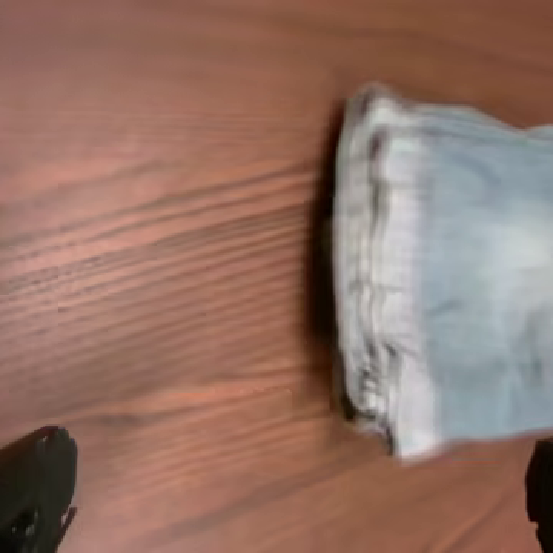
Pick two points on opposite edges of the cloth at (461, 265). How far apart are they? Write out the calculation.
Actual span ≈ 22.0 cm
Opposite edges: (457, 108), (467, 438)
Span in the image = √((467 − 457)² + (438 − 108)²) = 330 px
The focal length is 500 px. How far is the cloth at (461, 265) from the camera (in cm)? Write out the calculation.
Depth = focal length × actual span ÷ span in the image = 500 × 22.0 ÷ 330 = 33.3 cm
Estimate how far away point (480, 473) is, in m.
0.40
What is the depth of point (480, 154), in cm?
34.4
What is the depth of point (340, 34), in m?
0.34
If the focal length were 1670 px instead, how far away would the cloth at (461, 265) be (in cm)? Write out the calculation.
Depth = focal length × actual span ÷ span in the image = 1670 × 22.0 ÷ 330 = 111.3 cm
